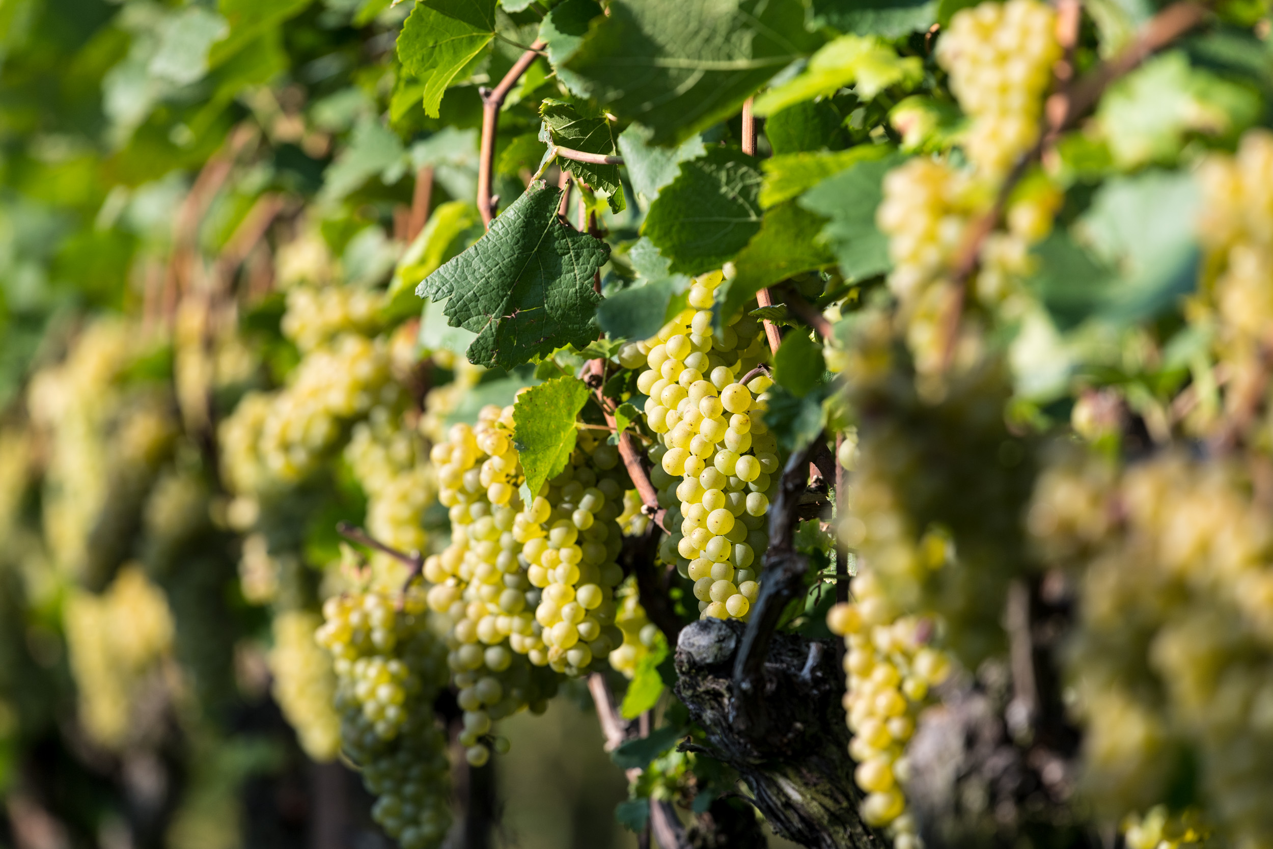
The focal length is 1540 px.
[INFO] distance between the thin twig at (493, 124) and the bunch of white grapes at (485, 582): 0.243 meters
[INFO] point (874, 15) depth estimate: 0.615 meters
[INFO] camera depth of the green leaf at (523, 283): 0.769 meters
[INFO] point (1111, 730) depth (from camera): 0.514 meters
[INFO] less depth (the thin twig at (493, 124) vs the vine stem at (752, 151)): The vine stem
